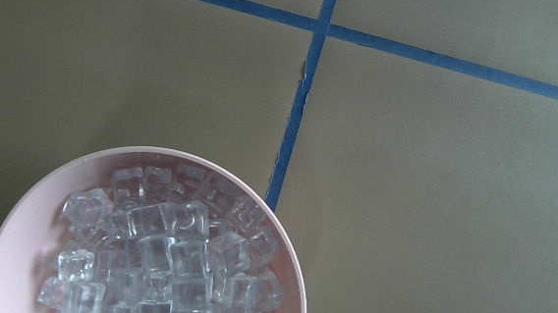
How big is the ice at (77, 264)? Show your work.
Physical size ≈ 2.3 cm
Edges: (58, 264), (92, 264)
Size in pixels = 92 - 58 = 34 px
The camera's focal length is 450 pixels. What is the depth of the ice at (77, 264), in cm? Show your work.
Depth = focal length · physical size / size in pixels = 450 · 2.3 / 34 = 30.4 cm
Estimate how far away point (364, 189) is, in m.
0.367
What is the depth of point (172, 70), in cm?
37.0
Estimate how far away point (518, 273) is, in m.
0.364
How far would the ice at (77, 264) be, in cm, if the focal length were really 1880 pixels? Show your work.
Depth = focal length · physical size / size in pixels = 1880 · 2.3 / 34 = 127.2 cm
